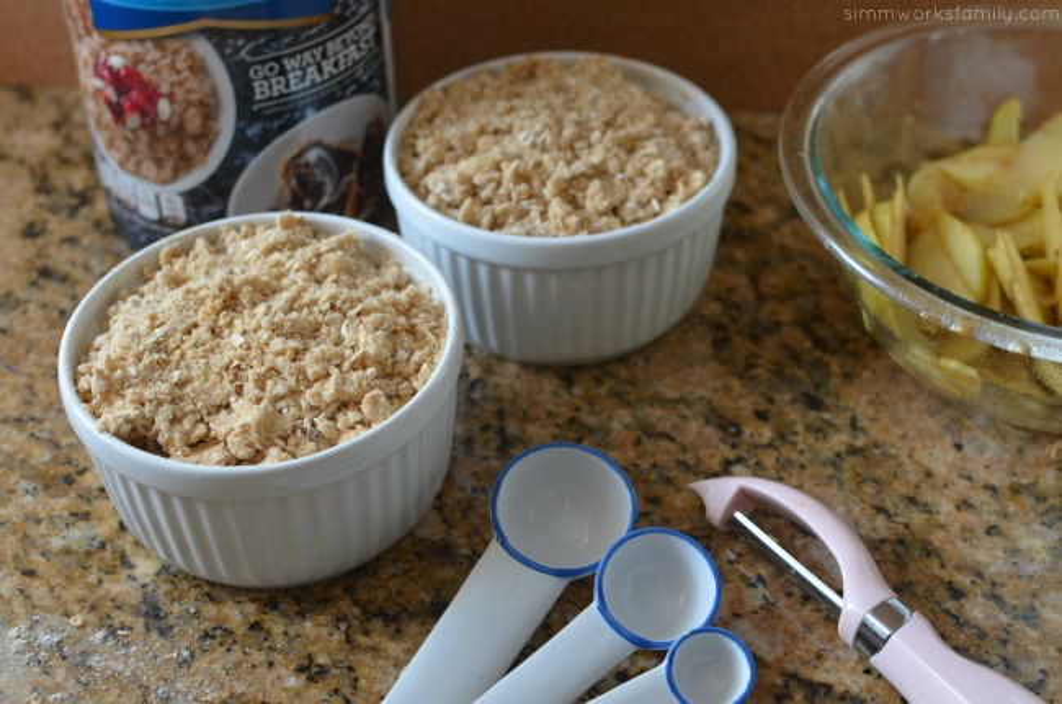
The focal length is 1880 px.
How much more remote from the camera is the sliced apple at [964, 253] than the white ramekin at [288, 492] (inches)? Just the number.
3.5
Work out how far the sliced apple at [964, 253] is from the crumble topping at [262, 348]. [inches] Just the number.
8.0
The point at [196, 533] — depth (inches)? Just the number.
18.1
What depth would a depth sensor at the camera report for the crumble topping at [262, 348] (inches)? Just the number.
18.8
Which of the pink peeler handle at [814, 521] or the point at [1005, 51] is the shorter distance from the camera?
pink peeler handle at [814, 521]
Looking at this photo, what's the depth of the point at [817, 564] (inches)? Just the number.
19.2
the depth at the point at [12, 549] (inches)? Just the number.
19.4
